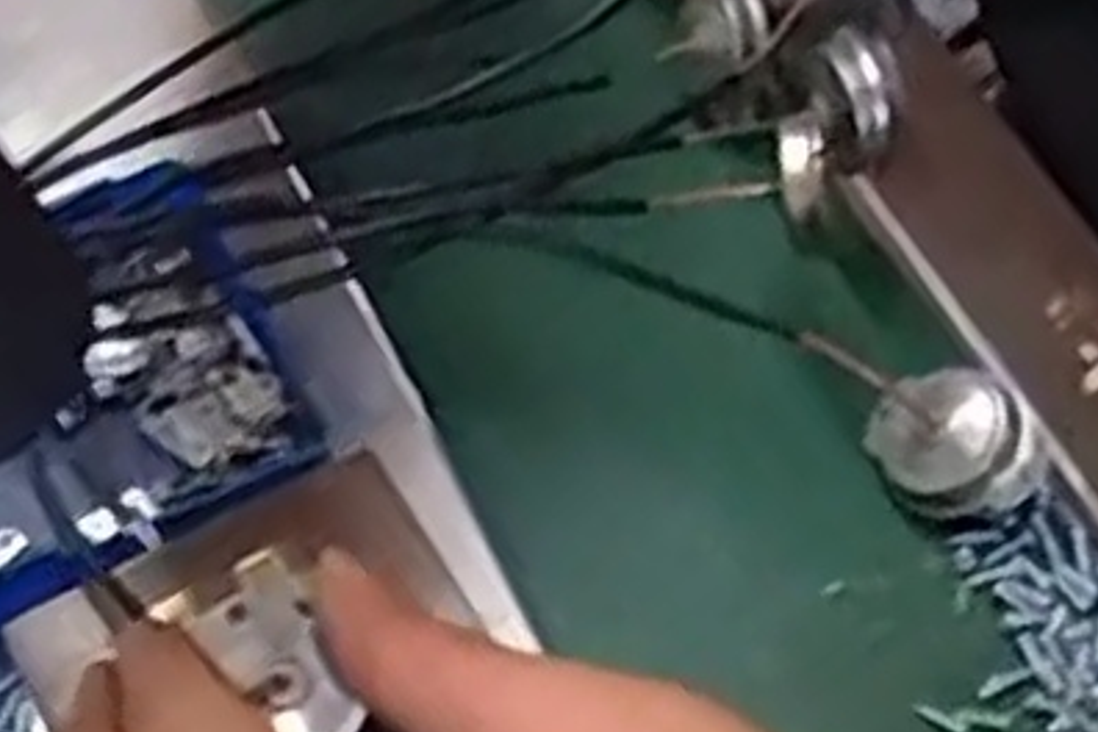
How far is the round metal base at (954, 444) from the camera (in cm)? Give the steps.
Endpoints: (861, 444), (1040, 444)
True size: about 3.2 cm
Size in the image = 1040 - 861 = 179 px
Focal length: about 1820 px
Depth = focal length * true size / size in the image = 1820 * 3.2 / 179 = 32.5 cm
